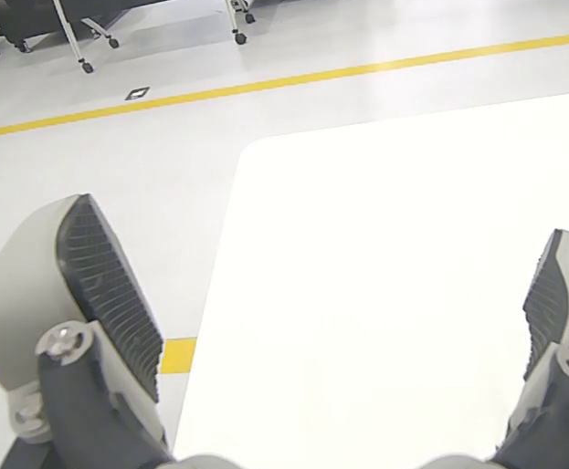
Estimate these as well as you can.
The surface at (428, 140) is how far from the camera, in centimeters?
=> About 43.6 cm
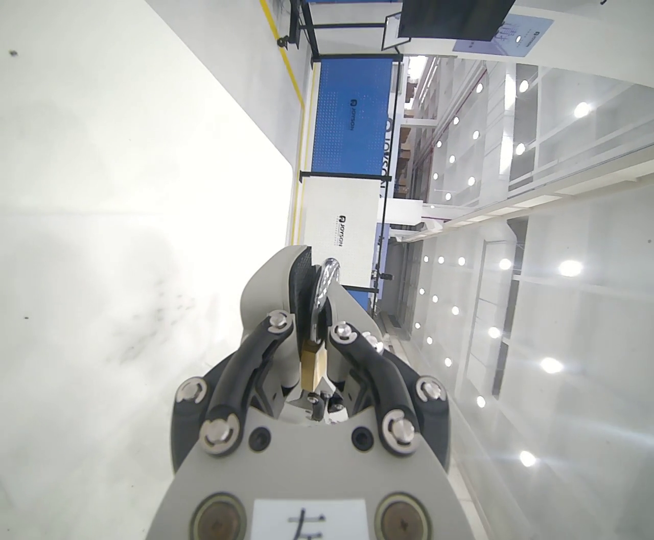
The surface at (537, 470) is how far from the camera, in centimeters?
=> About 333.1 cm
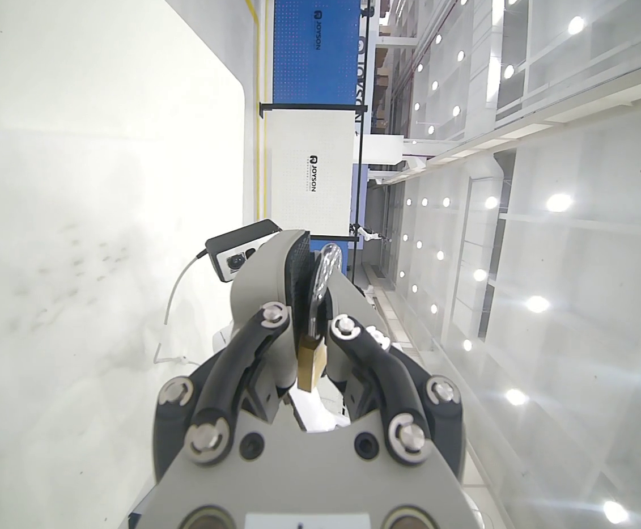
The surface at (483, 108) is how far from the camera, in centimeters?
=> About 403.7 cm
